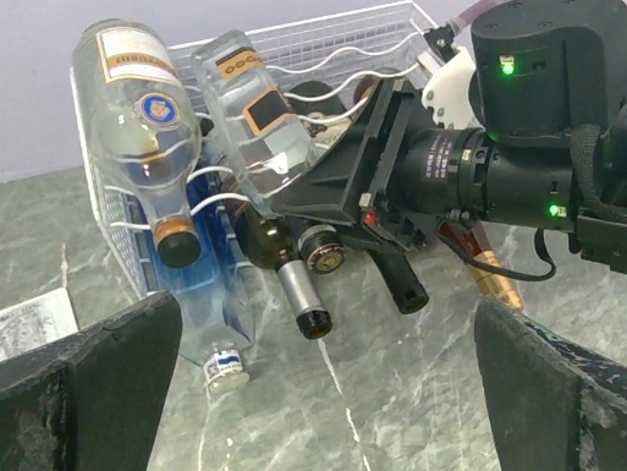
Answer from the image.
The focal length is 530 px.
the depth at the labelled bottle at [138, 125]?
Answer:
15.6 in
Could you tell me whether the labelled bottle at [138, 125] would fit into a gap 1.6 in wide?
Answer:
no
